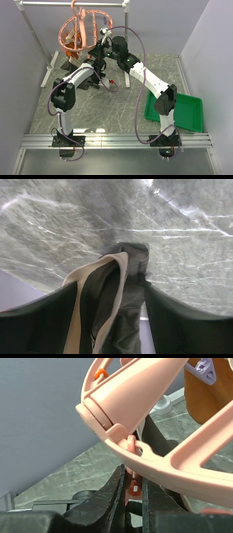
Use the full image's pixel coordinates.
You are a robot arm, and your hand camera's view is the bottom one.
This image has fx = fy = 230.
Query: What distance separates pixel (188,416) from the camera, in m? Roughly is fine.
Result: about 0.62 metres
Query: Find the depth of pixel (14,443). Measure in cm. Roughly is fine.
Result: about 62 centimetres
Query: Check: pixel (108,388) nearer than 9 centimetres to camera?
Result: no
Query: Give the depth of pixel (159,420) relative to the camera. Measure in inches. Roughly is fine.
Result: about 26 inches
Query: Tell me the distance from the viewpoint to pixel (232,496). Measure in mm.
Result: about 77 millimetres
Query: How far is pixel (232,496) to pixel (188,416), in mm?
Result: about 580 millimetres
